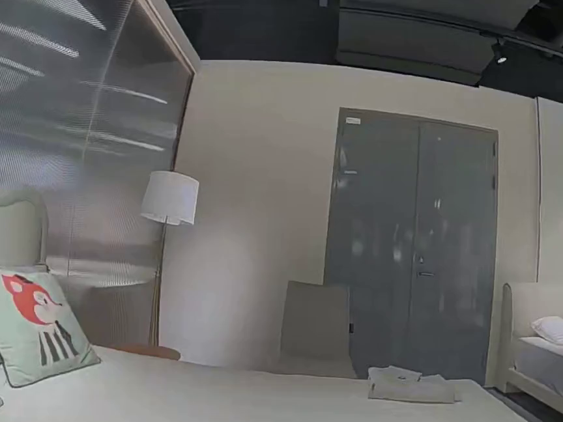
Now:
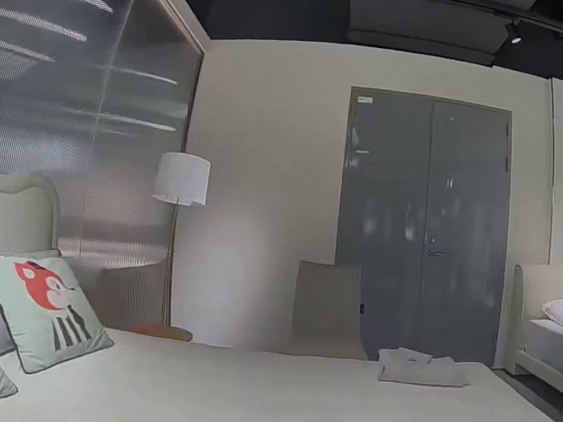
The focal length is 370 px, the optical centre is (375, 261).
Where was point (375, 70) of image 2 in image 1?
[363, 91]
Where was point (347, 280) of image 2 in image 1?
[336, 299]
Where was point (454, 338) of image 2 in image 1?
[444, 358]
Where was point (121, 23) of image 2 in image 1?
[113, 40]
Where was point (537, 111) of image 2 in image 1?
[523, 130]
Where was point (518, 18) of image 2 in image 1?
[503, 38]
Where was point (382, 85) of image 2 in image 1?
[370, 106]
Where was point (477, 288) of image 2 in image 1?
[466, 307]
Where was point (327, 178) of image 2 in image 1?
[315, 199]
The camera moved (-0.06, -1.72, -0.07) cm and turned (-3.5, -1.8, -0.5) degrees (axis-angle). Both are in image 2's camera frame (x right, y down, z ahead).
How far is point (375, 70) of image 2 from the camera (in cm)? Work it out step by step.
In image 1: (363, 91)
Lens distortion: too large to triangulate
Depth by eye ~ 294.9 cm
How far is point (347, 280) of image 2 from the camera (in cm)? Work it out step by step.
In image 1: (336, 299)
Lens distortion: small
With the camera's turn undone = (336, 299) rotated by (3.5, 1.8, 0.5) degrees = (348, 276)
Parallax in y = 276 - 280 = -4 px, too small to triangulate
Depth by eye ~ 211.4 cm
